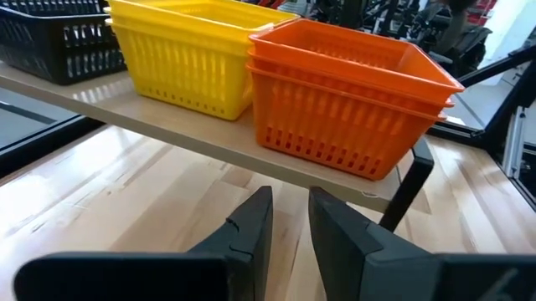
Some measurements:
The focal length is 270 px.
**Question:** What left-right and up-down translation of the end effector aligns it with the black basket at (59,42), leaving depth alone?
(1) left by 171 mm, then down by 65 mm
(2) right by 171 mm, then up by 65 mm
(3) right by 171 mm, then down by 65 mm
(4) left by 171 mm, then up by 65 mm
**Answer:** 4

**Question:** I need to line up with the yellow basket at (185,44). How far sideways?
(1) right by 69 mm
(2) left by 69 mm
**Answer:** 2

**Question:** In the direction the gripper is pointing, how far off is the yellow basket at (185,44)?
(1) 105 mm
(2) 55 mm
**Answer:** 1

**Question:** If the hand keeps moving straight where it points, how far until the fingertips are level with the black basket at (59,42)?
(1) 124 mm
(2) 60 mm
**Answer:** 1

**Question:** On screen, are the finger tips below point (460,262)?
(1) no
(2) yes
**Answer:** 1

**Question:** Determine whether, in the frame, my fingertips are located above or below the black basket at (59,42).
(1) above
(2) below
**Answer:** 2

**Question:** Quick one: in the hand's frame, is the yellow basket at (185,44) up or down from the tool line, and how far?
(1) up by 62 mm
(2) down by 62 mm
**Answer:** 1

